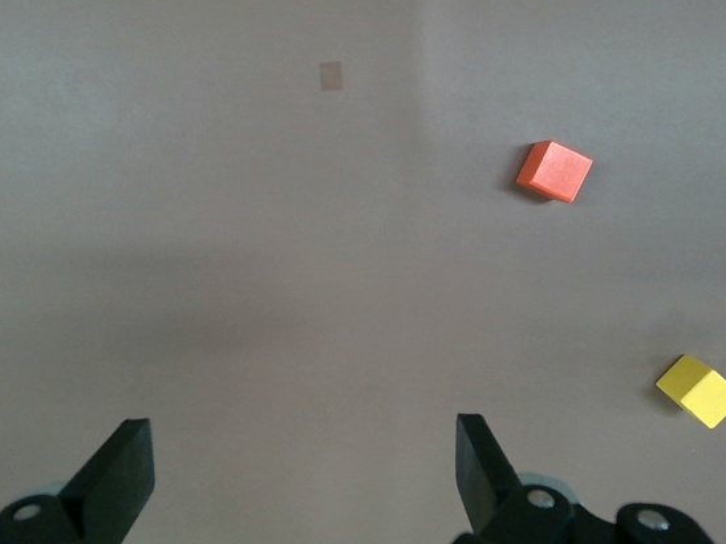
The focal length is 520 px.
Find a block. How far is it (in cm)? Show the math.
Location: (690, 384)
Opposite edges: (684, 408), (716, 371)
Apparent size = √((716 − 684)² + (408 − 371)²) = 49 px
True size ≈ 5.2 cm
Distance from the camera = focal length × true size ÷ apparent size = 520 × 5.2 ÷ 49 = 55.2 cm
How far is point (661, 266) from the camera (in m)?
0.58
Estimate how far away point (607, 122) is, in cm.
56.2
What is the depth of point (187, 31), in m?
0.56
